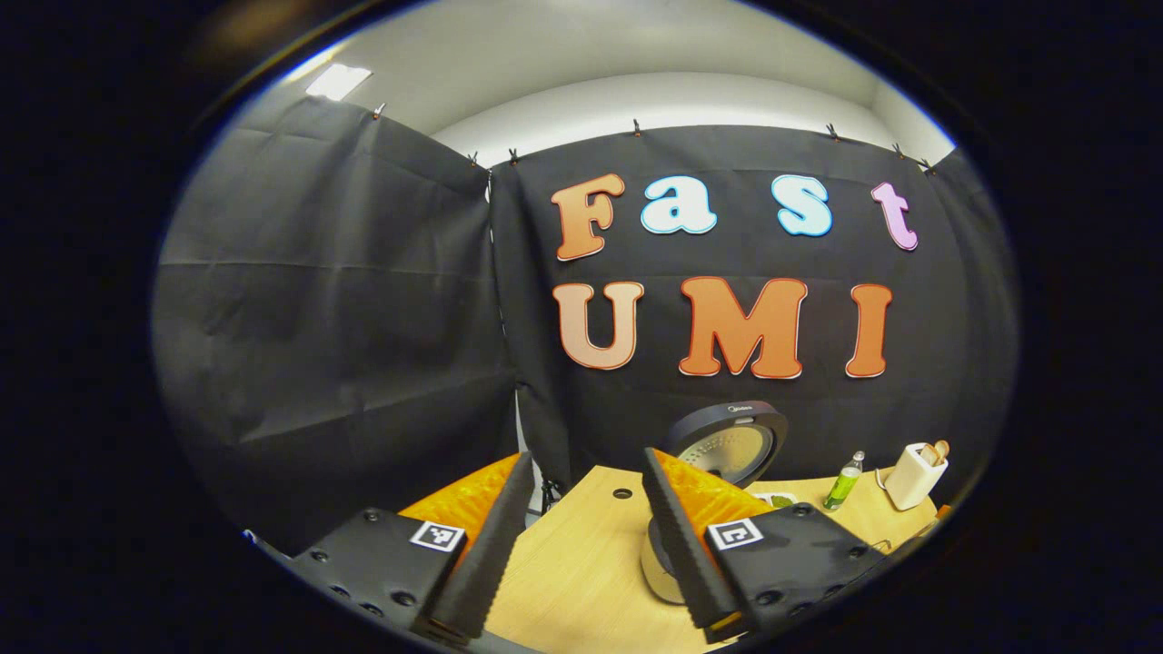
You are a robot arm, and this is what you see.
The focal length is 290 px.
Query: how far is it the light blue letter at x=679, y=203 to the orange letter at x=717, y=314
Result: 40.9 cm.
